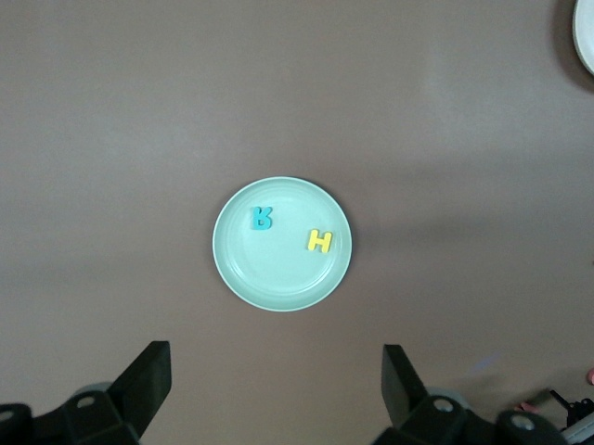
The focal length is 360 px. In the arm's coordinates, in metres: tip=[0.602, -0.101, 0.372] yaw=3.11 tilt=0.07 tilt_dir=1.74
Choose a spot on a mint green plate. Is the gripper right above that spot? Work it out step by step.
Mint green plate: pixel (271, 261)
Where the gripper would land: (289, 229)
Gap right in the picture ≈ -0.028 m
Gap up in the picture ≈ -0.050 m
Picture right, in the arm's axes = (cos(yaw), sin(yaw)) = (cos(3.11), sin(3.11)) = (-1.000, 0.032)
Picture up, in the arm's axes = (-sin(yaw), cos(yaw)) = (-0.032, -1.000)
Move = gap right * picture right + gap up * picture up = -0.028 * (-1.000, 0.032) + (-0.050) * (-0.032, -1.000) = (0.030, 0.049) m
New position = tip + move = (0.602, -0.101) + (0.030, 0.049) = (0.632, -0.052) m
Distance to move = sqrt(0.030^2 + 0.049^2) = 0.057 m
Lined up (within 0.02 m)? 0.057 >= 0.02, so no
